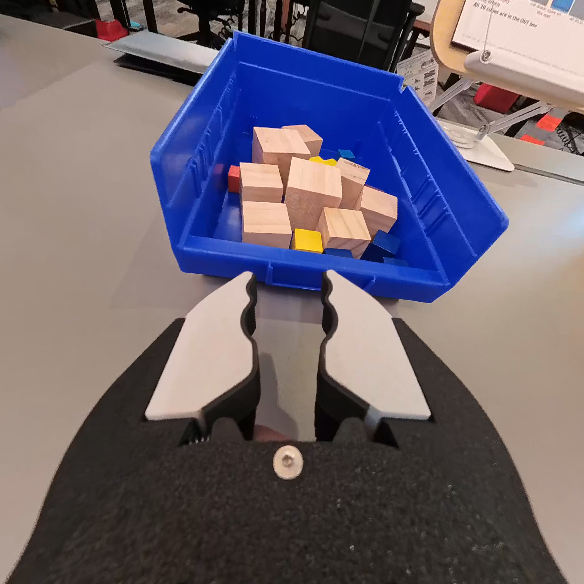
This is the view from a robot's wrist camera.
1. How far away does the point at (183, 250) sit from the point where this was shot? Round it. Reply in plain English.
Looks like 16 cm.
2. What's the camera's distance to the desk located at (79, 189)? Round it. Reply in plain English.
Roughly 24 cm from the viewpoint.
3. Between the point at (560, 72) and the point at (206, 308), which is nearer the lens? Reply in plain English.
Should be the point at (206, 308).
4. depth from camera for the point at (476, 255)
Round it. Reply in plain English.
That's 17 cm.
5. What's the z-distance of the point at (545, 202) from the camera? Round it. Reply in plain English.
42 cm, roughly.
6. the depth at the point at (230, 403)? Round it. Reply in plain English.
Roughly 7 cm from the viewpoint.
